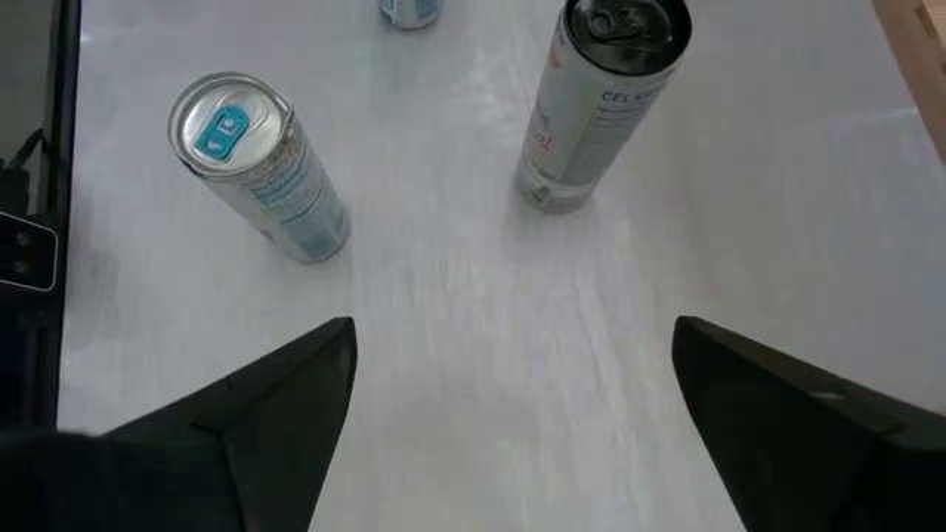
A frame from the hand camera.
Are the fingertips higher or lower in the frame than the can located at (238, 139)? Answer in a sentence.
In the frame, the fingertips appear lower than the can located at (238, 139).
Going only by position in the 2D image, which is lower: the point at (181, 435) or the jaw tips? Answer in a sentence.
In the 2D image, the point at (181, 435) appears lower than the jaw tips.
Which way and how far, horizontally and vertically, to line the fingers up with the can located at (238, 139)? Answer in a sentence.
Slide 0.113 m left and 0.035 m up.
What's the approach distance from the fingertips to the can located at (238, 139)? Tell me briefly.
Around 0.118 m forward.
